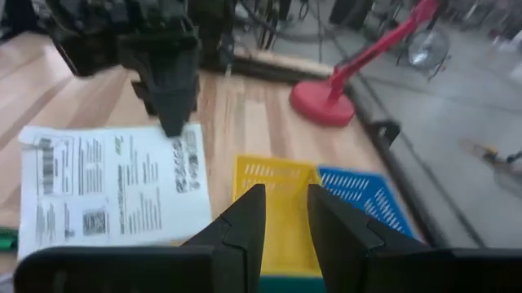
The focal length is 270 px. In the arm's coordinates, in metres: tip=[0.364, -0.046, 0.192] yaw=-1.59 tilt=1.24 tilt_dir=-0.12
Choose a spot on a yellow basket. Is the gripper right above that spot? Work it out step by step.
Yellow basket: at (287, 175)
Where the gripper would land: below the picture
Offset right in the picture ≈ 0.073 m
Offset up in the picture ≈ 0.185 m
Picture right, in the arm's axes = (cos(yaw), sin(yaw)) = (cos(-1.59), sin(-1.59)) = (-0.019, -1.000)
Picture up, in the arm's axes = (-sin(yaw), cos(yaw)) = (1.000, -0.019)
Move = offset right × picture right + offset up × picture up = 0.073 × (-0.019, -1.000) + 0.185 × (1.000, -0.019) = (0.184, -0.077) m
Goal = tip + move = (0.364, -0.046) + (0.184, -0.077) = (0.548, -0.123) m
Length of the move = √(0.184² + (-0.077)²) = 0.199 m
Lined up (within 0.02 m)? 0.199 ≥ 0.02, so no
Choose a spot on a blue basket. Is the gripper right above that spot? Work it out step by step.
Blue basket: at (361, 188)
Where the gripper would land: below the picture
Offset right in the picture ≈ 0.193 m
Offset up in the picture ≈ 0.194 m
Picture right, in the arm's axes = (cos(yaw), sin(yaw)) = (cos(-1.59), sin(-1.59)) = (-0.019, -1.000)
Picture up, in the arm's axes = (-sin(yaw), cos(yaw)) = (1.000, -0.019)
Move = offset right × picture right + offset up × picture up = 0.193 × (-0.019, -1.000) + 0.194 × (1.000, -0.019) = (0.190, -0.197) m
Goal = tip + move = (0.364, -0.046) + (0.190, -0.197) = (0.554, -0.243) m
Length of the move = √(0.190² + (-0.197)²) = 0.274 m
Lined up (within 0.02 m)? 0.274 ≥ 0.02, so no
